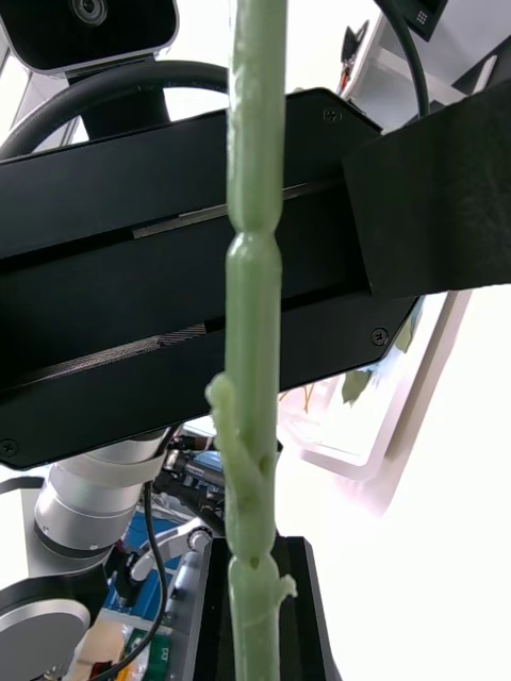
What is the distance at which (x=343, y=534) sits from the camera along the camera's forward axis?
1.875 ft

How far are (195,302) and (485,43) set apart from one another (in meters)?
3.219

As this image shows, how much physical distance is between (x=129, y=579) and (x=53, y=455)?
2.647 metres

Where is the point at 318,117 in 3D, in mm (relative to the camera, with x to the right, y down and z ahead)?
(15, -50, 92)

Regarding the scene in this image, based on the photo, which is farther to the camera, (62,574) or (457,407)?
(457,407)

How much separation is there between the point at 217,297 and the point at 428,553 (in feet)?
1.404

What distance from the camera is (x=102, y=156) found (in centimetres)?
8.5

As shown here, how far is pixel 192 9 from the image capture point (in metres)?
2.799

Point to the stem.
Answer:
(256, 266)

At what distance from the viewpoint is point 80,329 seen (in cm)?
8.9

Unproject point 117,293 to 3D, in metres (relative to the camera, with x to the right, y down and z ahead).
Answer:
(-0.028, -0.010, 0.089)

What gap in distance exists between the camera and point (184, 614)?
397.5 centimetres

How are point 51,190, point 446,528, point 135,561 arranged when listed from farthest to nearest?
point 135,561
point 446,528
point 51,190

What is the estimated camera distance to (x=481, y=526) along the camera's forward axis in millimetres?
364

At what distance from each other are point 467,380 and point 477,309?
0.089 meters

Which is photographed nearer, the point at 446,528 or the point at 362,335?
the point at 362,335

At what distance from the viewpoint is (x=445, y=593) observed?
37.3 centimetres

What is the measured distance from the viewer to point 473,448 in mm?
408
